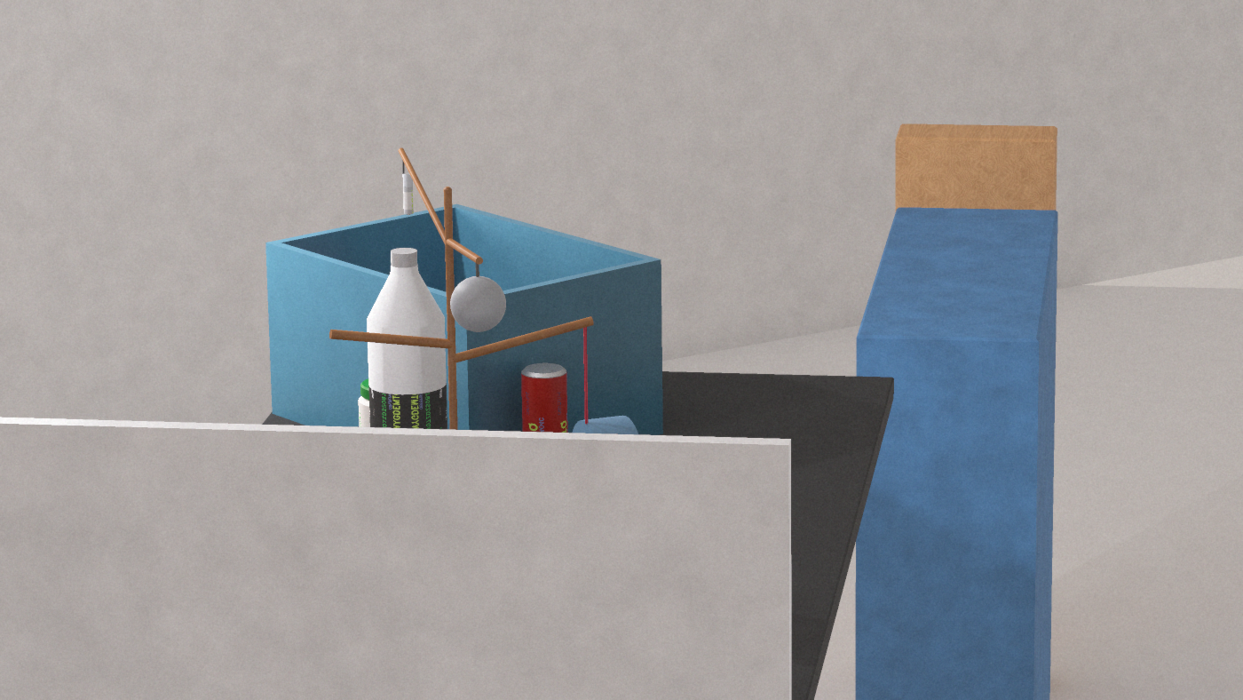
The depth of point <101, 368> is 7.92 m.
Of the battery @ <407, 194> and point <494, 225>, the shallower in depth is the battery @ <407, 194>.
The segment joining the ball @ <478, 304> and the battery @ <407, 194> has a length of 0.30 m.
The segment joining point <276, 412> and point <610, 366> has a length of 0.46 m.
